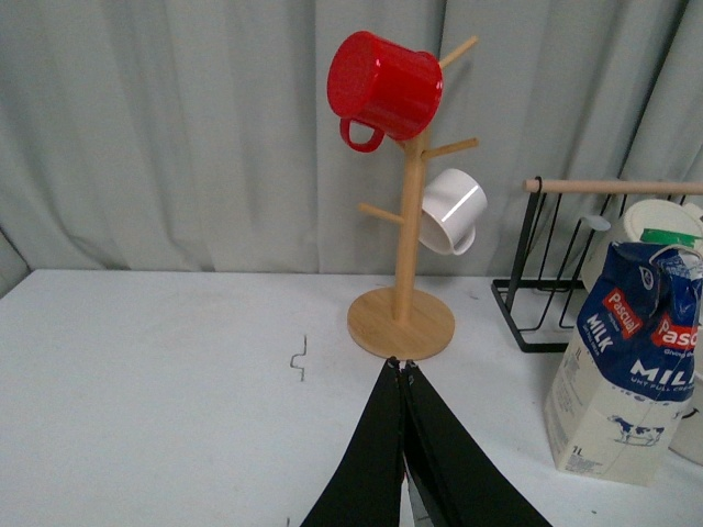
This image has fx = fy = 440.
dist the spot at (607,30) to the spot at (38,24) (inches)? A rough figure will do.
22 in.
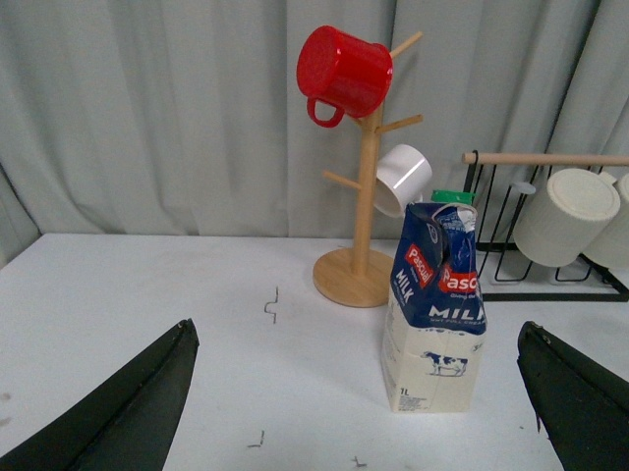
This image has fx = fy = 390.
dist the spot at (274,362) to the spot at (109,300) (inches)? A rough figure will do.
9 in.
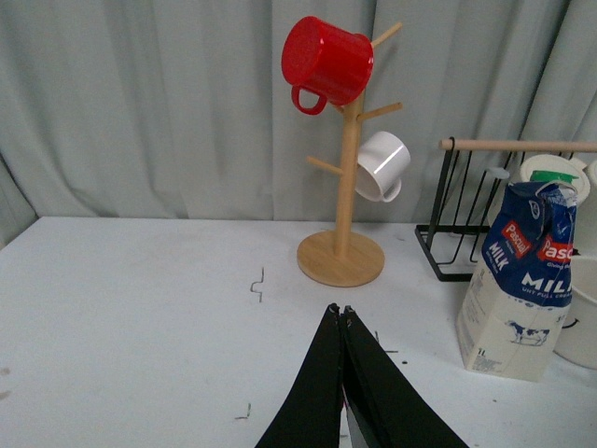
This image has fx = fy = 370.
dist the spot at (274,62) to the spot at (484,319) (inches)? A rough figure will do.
15 in.
